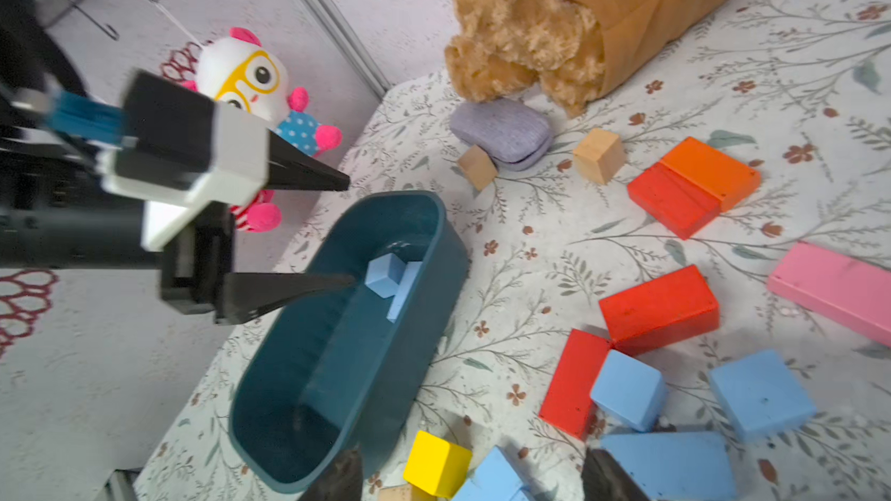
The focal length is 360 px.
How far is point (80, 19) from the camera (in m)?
0.424
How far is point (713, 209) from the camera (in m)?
0.241
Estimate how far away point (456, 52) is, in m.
0.374
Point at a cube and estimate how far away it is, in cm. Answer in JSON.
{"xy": [384, 281], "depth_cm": 35.8}
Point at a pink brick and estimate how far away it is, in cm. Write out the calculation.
Pixel: (857, 295)
Opposite edges: (843, 325), (870, 264)
Apparent size = sqrt((870 - 843)^2 + (325 - 264)^2) = 67 px
True size ≈ 3.2 cm
Depth = focal length * true size / apparent size = 360 * 3.2 / 67 = 17.2 cm
